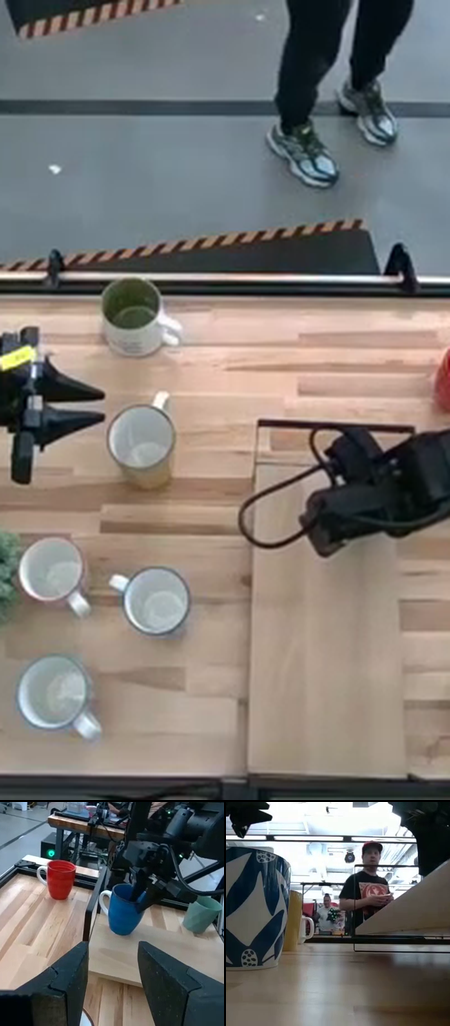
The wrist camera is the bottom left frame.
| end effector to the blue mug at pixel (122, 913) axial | 330 mm |
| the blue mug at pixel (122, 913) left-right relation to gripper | right |
